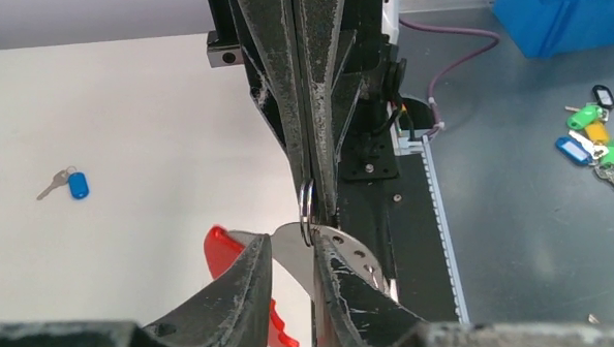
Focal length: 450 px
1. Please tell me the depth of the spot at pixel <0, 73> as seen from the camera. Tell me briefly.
Depth: 761 millimetres.
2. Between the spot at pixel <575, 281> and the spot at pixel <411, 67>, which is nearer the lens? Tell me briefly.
The closer one is the spot at pixel <575, 281>.
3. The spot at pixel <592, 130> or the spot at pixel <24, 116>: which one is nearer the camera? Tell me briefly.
The spot at pixel <592, 130> is closer to the camera.
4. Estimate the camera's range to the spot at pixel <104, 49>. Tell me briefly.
Approximately 784 millimetres.
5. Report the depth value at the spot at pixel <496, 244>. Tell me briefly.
Depth: 507 millimetres.
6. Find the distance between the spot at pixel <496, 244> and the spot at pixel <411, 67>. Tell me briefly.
It comes to 312 millimetres.
